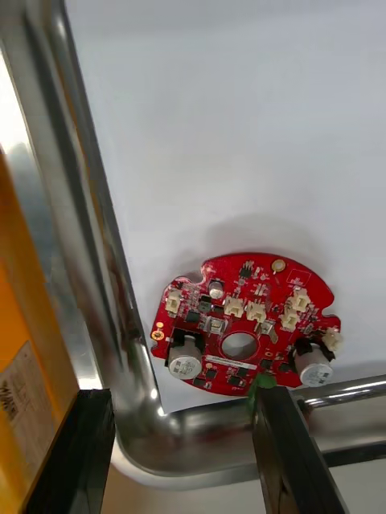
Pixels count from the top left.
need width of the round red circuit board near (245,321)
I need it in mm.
95 millimeters
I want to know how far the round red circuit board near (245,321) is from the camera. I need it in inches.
6.1 inches
